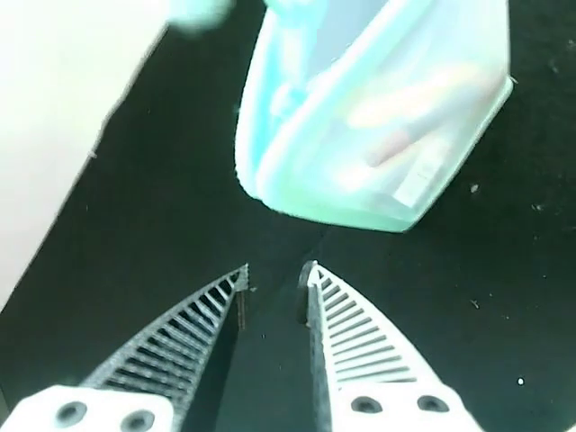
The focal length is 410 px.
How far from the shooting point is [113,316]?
46.2cm

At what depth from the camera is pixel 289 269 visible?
354mm

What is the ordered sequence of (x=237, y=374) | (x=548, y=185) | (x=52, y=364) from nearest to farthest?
(x=548, y=185)
(x=237, y=374)
(x=52, y=364)

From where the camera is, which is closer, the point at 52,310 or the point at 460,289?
the point at 460,289

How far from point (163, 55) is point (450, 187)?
335 mm

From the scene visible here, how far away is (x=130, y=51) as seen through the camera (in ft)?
1.450

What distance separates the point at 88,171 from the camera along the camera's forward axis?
1.643 ft

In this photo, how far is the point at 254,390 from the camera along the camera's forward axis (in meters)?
0.361

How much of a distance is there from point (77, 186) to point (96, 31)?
19.6cm

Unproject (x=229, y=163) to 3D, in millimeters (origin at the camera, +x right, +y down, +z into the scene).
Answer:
(-58, -53, 396)

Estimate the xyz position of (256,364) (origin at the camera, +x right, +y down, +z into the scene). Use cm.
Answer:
(-2.8, 13.0, 36.1)

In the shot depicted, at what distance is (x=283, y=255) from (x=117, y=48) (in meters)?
0.284

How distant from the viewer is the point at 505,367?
27.0 cm

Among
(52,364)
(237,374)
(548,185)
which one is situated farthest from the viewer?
(52,364)

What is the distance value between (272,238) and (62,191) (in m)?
0.299

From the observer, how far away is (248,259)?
376 millimetres

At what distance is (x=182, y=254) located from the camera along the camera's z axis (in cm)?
41.8

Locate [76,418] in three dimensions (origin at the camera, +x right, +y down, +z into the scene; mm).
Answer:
(-38, 36, 72)

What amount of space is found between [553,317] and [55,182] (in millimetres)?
510

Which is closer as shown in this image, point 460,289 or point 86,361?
point 460,289

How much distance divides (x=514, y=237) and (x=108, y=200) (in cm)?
41.9

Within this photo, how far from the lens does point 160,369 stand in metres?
0.090

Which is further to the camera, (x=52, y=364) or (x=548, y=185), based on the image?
(x=52, y=364)
